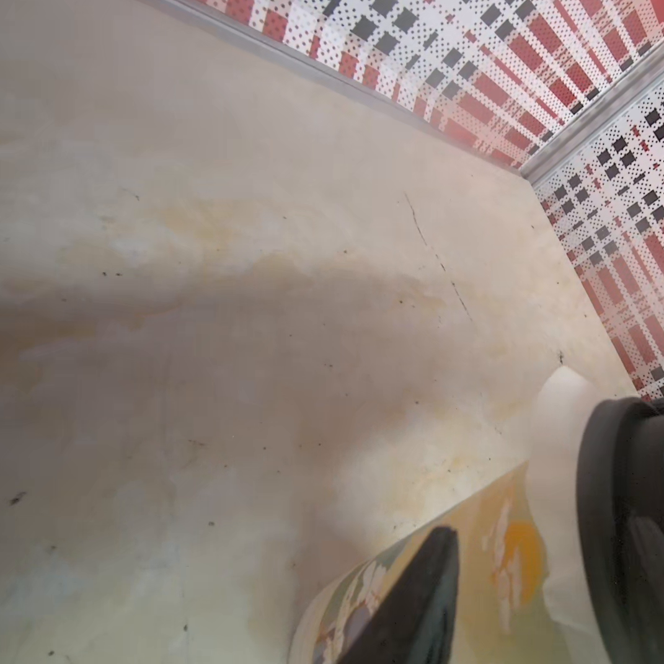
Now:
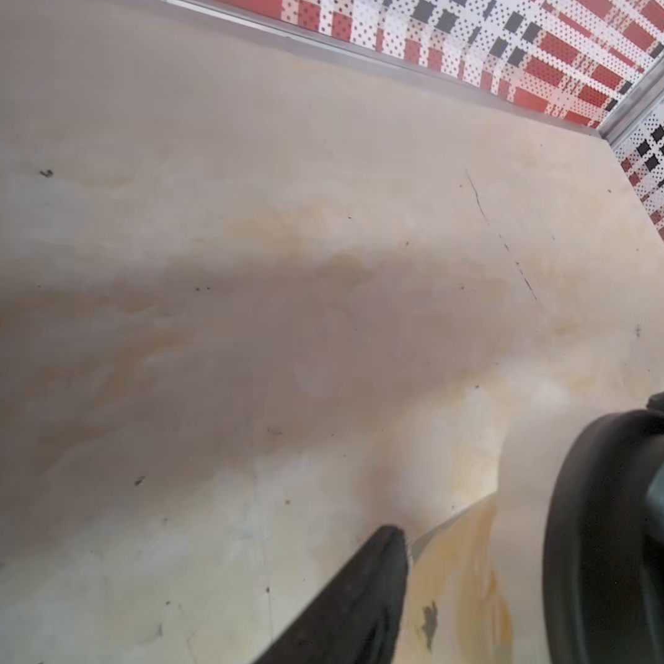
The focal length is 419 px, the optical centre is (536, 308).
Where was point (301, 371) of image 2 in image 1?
[229, 376]
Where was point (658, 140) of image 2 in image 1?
[574, 187]
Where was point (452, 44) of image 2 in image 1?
[390, 66]
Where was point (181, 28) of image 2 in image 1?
out of view
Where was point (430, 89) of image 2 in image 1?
[365, 105]
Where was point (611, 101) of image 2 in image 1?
[534, 146]
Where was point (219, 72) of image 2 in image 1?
[138, 42]
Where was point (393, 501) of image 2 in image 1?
[332, 523]
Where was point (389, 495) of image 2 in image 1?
[328, 516]
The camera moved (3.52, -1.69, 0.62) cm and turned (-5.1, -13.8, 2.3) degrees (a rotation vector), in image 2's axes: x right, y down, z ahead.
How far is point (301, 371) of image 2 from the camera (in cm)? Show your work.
Same point in image 1: (229, 376)
Lens distortion: small
Corrected for the turn = (229, 376) rotated by (5.1, 13.8, -2.3) degrees = (367, 341)
Disparity in x = 367 - 301 = 66 px
Pixels from centre = 367 - 536 = -169 px
Depth = (focal length × move right - pixels from centre × move ahead) / disparity = (419 × 3.52 - (-169) × 0.62) / 66 = (1474.88 - (-104.78)) / 66 = 1579.66 / 66 = 23.9 cm
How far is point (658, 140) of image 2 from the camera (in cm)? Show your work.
Same point in image 1: (574, 187)
Lens distortion: small, but non-square pixels can throw off triangulation
Depth by eye ≈ 74.2 cm
